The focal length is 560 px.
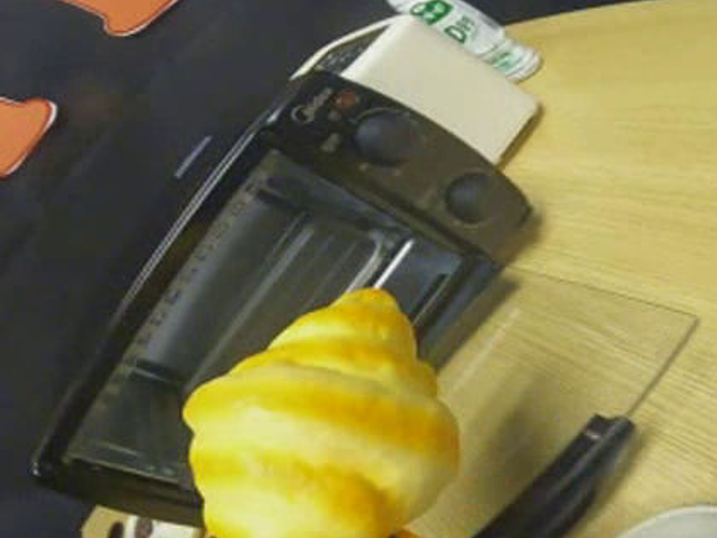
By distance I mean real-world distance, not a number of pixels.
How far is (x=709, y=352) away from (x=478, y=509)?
0.158m

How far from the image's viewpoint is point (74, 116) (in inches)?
26.06

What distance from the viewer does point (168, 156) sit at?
73.1 centimetres

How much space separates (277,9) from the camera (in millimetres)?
728

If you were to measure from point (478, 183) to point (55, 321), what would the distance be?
2.138 feet

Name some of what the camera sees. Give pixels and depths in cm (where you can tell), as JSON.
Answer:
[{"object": "toaster oven", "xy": [287, 258]}, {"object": "white box", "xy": [448, 79]}, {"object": "glass door", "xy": [559, 369]}, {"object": "control knobs", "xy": [415, 157]}, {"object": "dark door handle", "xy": [550, 494]}, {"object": "croissant", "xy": [323, 453], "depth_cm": 12.4}]

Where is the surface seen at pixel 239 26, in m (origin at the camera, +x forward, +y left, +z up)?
(0.716, 0.155, 0.402)

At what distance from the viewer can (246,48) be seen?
2.393 feet

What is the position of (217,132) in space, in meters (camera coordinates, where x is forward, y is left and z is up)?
(0.748, 0.191, 0.225)

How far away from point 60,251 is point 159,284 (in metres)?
0.503

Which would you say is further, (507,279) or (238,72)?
(238,72)

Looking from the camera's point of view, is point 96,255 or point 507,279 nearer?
point 507,279

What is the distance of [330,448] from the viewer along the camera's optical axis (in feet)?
0.410

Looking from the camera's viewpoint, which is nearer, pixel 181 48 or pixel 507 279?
pixel 507 279

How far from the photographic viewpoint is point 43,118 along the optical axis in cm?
64.6

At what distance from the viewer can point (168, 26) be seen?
2.220ft

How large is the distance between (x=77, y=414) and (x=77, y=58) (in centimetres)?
59.5

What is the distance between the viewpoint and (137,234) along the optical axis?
2.435 ft
